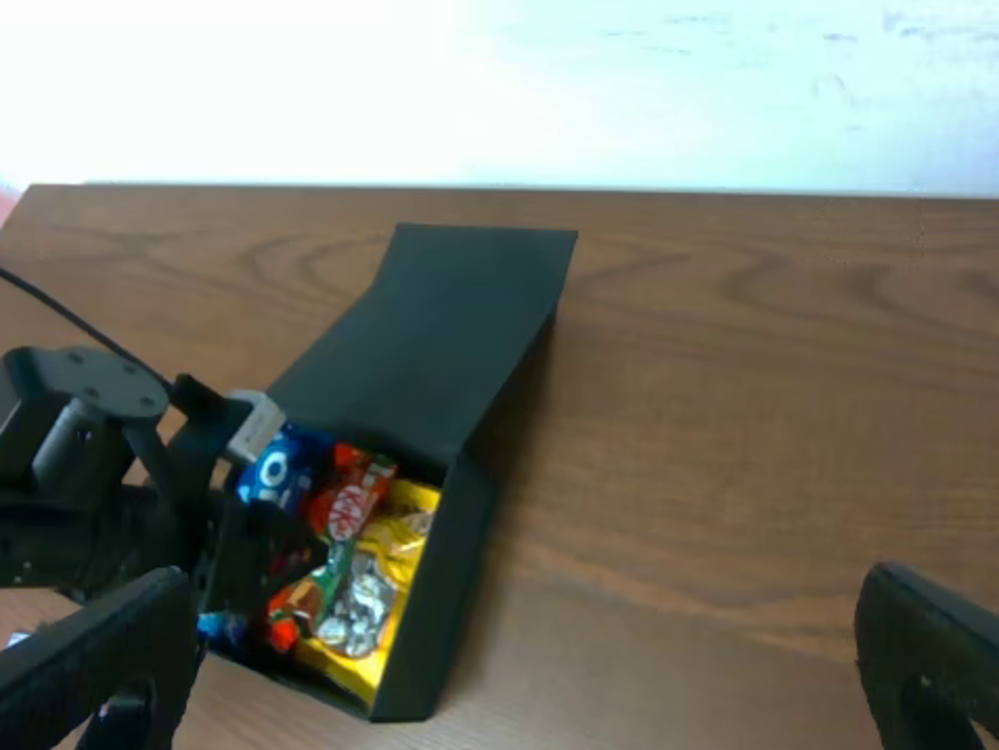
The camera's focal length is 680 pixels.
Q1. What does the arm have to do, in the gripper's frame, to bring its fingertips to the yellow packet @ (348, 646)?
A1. left: 0.120 m, down: 0.303 m, forward: 0.279 m

